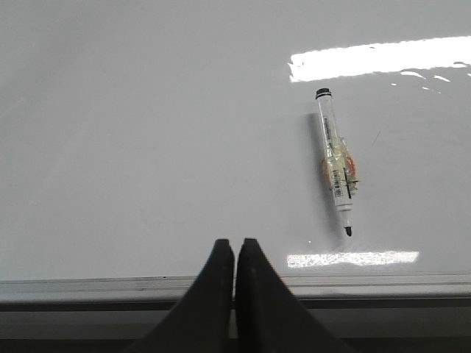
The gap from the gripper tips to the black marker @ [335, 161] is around twenty-three centimetres.
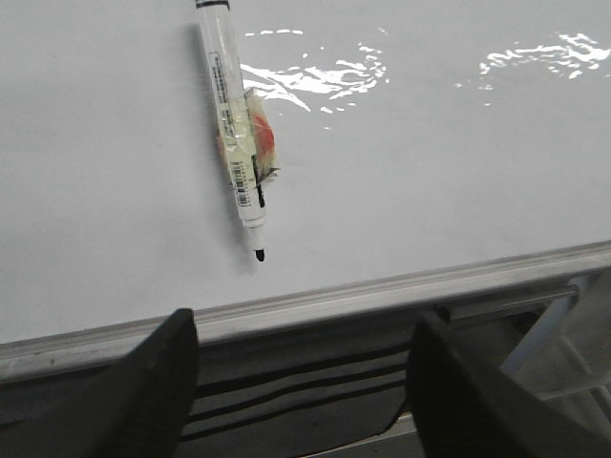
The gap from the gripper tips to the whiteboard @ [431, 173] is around nineteen centimetres.
